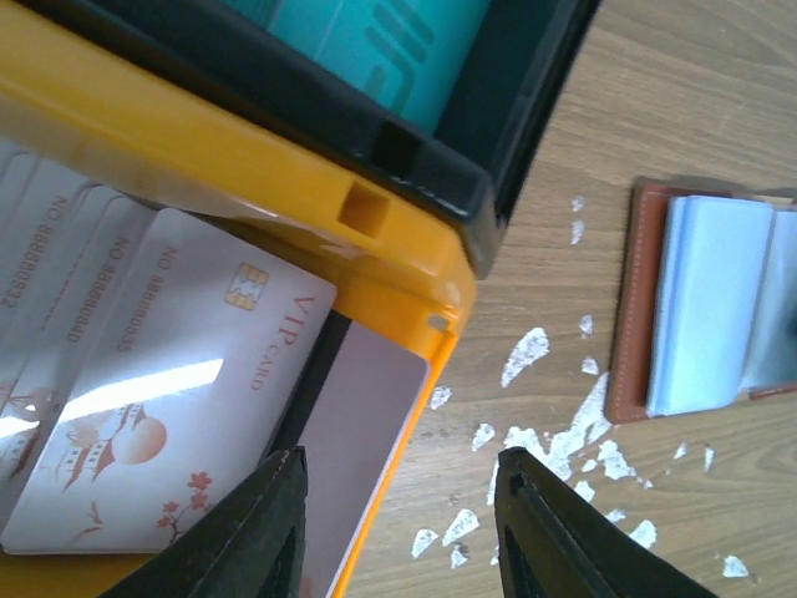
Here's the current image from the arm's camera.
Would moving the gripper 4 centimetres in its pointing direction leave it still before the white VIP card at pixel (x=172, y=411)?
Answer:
No
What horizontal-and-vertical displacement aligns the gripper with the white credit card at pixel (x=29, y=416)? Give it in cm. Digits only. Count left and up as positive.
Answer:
[8.6, 0.0]
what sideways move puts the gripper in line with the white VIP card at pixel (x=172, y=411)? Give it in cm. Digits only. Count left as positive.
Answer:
5.8
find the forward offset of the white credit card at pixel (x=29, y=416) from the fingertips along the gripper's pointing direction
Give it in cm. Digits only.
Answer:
1.8
